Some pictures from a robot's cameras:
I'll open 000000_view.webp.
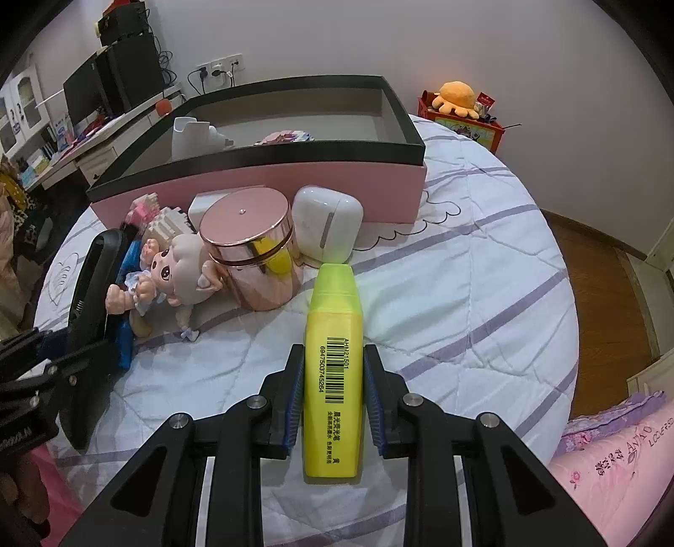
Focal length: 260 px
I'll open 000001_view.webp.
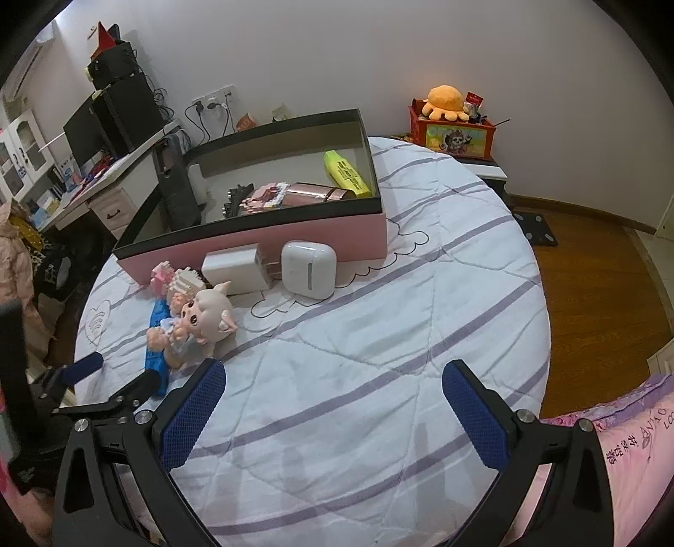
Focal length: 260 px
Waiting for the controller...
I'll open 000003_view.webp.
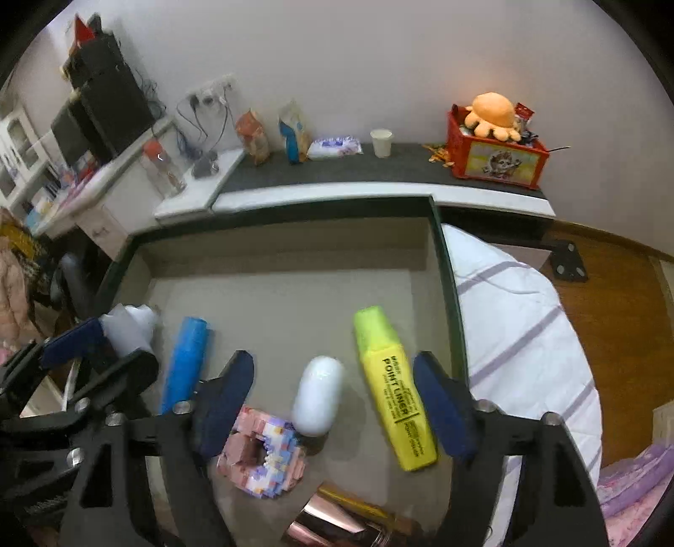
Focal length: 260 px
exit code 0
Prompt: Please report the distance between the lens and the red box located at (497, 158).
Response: 24.0 inches

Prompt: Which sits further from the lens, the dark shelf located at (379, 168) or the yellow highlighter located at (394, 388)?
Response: The dark shelf

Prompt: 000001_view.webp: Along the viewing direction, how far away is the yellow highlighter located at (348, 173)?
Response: 10.5 inches

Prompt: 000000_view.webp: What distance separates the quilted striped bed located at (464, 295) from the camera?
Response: 5.4 inches

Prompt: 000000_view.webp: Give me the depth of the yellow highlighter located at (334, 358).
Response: 4.2 inches

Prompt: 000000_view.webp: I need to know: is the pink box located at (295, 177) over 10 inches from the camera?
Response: No

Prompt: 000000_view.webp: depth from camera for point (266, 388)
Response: 3.4 inches

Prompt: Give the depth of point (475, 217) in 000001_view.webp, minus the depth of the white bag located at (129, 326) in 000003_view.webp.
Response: 2.5 inches

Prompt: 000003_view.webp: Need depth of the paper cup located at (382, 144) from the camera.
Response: 30.6 inches

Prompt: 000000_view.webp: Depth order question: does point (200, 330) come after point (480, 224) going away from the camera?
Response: No

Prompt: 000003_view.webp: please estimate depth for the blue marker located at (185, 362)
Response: 6.4 inches

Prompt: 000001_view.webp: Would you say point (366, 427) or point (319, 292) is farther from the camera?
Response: Point (319, 292)

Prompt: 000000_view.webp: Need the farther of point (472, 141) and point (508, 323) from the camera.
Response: Point (472, 141)

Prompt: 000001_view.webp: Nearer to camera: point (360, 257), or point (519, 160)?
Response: Point (360, 257)

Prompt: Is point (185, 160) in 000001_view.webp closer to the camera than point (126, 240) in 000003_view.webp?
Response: No

